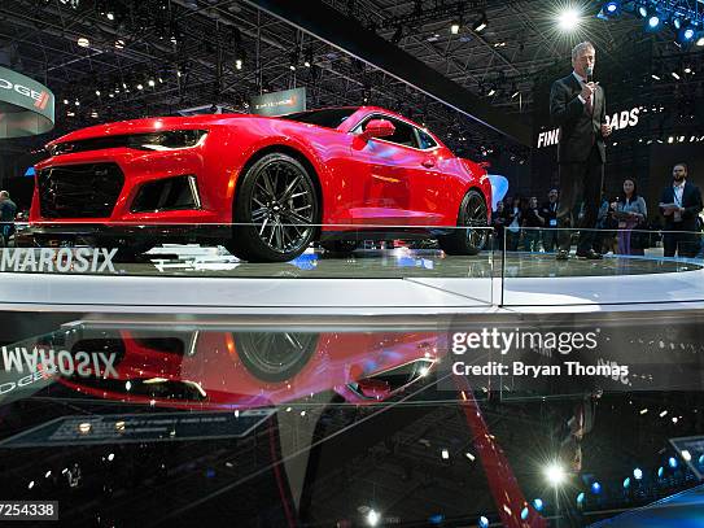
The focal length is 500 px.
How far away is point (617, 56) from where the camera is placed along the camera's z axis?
12.6m

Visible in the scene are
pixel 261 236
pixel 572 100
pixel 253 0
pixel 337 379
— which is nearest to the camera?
pixel 337 379

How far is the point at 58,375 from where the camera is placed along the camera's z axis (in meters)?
1.51

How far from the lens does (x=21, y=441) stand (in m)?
1.12

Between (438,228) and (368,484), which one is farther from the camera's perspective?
(438,228)

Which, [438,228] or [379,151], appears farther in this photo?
[379,151]

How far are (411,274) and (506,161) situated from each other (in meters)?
23.4

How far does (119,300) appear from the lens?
2.00 metres

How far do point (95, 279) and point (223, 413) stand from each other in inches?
67.5

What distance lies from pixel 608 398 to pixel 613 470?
47 centimetres

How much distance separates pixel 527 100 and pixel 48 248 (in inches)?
816

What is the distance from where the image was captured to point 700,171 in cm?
1411

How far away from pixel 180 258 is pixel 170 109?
19698 millimetres

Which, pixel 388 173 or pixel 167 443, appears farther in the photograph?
pixel 388 173

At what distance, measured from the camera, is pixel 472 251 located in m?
2.47

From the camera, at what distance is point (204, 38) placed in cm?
1401

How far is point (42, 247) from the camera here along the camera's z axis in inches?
96.8

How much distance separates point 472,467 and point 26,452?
3.13ft

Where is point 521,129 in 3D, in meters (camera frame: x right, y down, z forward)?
(5.85, -4.64, 16.94)

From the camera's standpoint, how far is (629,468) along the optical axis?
109 cm

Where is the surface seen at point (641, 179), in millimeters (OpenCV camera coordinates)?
(7880, -2296, 13317)

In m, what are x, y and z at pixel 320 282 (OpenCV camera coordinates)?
(-0.16, 0.10, 2.66)

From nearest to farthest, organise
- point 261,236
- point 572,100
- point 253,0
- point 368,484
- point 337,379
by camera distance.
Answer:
point 368,484
point 337,379
point 261,236
point 572,100
point 253,0
